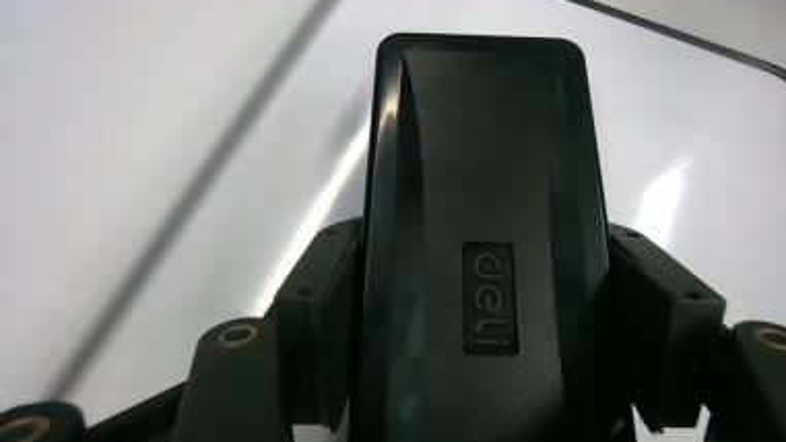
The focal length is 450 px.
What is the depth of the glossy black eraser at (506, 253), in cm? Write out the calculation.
Real size ≈ 4.3 cm
Edge pixels: (366, 253), (607, 253)
Size in the image = 607 - 366 = 241 px
Depth = focal length * real size / size in the image = 450 * 4.3 / 241 = 8.0 cm
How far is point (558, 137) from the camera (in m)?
0.09
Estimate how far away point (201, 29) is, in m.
0.14
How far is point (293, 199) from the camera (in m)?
0.12
